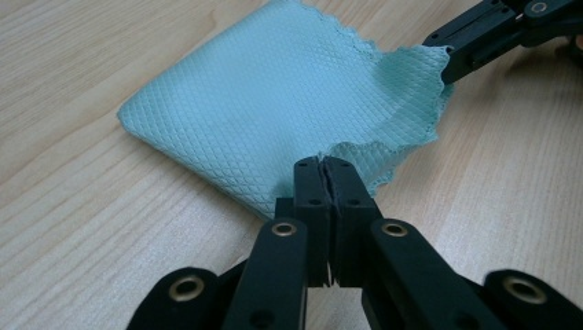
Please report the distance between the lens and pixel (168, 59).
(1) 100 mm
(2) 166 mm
(2)

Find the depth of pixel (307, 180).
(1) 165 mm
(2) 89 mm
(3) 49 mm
(2)

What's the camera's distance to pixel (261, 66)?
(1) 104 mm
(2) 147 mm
(2)

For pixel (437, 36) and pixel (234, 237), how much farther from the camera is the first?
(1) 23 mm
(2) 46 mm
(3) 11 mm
(1)

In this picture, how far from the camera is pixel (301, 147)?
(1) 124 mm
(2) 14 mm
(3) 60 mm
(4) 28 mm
(1)

